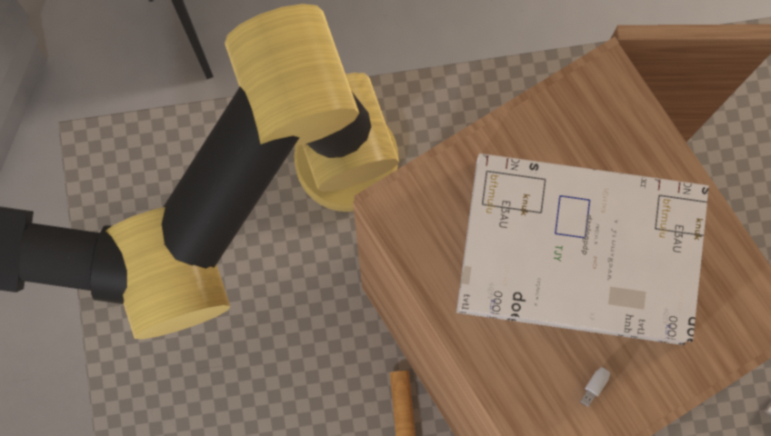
Is the book located at (x=584, y=249) at less than 7 feet from the camera?
[a] No
[b] Yes
=> [b]
How far does the plug located at (x=595, y=386) lie from the point of view of this shot? (in feet) Round it.
=> 4 feet
the camera and the spot at (x=690, y=361) less than 1.8 feet apart?
[a] Yes
[b] No
=> [b]
